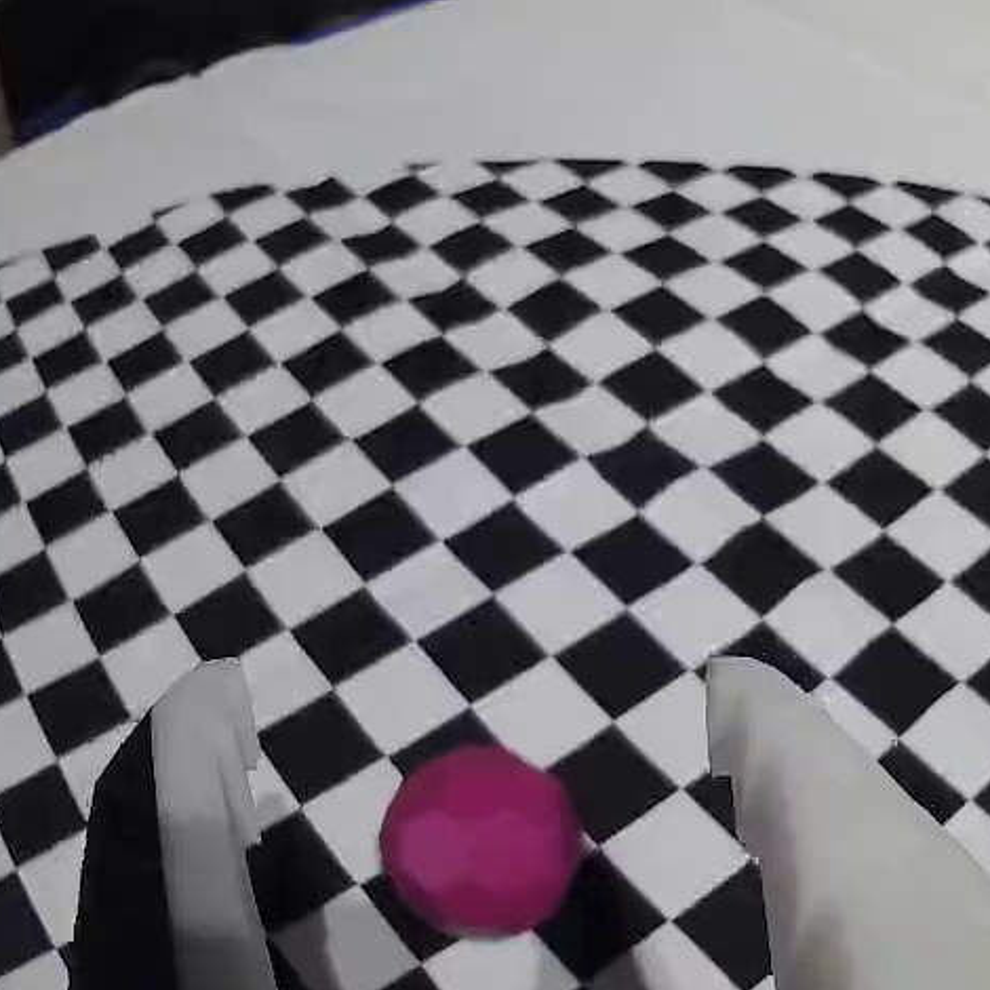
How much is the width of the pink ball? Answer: 32 millimeters.
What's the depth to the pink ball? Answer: 177 millimeters.
